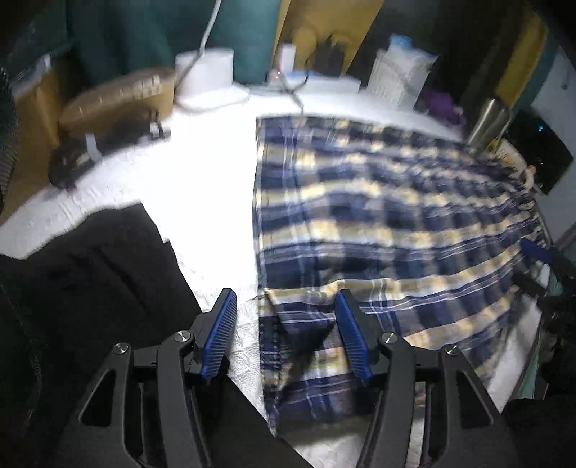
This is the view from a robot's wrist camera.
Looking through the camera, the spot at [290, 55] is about 293 mm away.
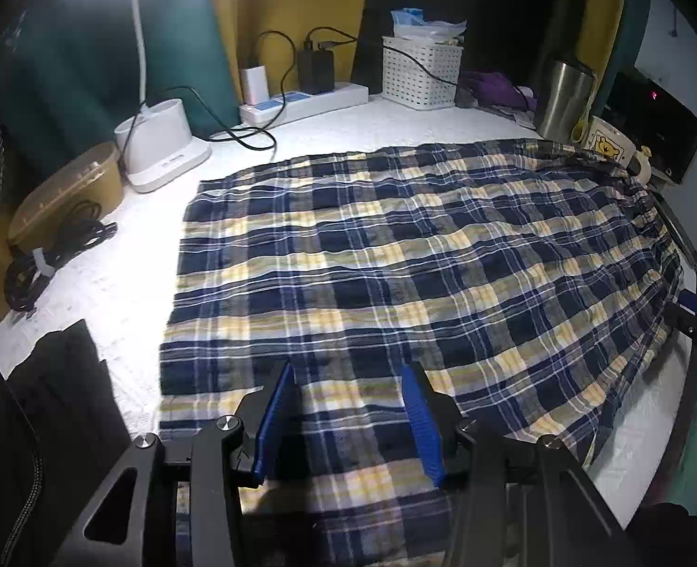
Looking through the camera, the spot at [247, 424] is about 75 mm away.
